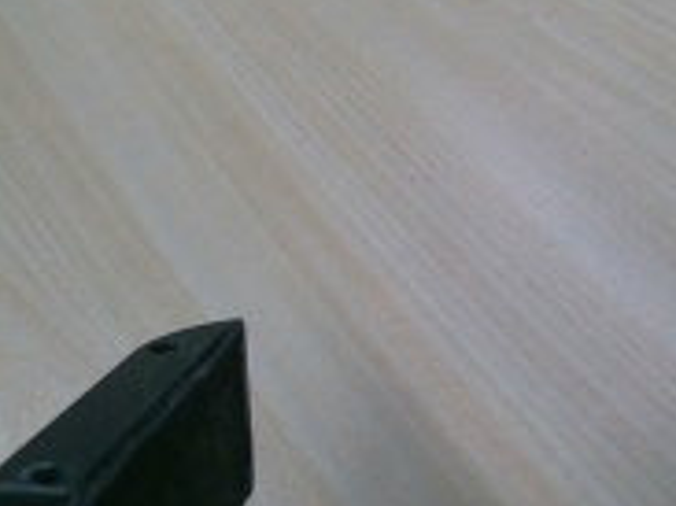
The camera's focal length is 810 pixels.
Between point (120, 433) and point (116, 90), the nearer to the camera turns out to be point (120, 433).
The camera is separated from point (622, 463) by 119 millimetres.
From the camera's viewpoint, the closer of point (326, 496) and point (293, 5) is point (326, 496).
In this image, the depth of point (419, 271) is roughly 148 millimetres.
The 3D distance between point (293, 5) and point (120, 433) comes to 145 millimetres.
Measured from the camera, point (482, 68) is 171 millimetres away.
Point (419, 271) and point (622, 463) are 51 millimetres apart.
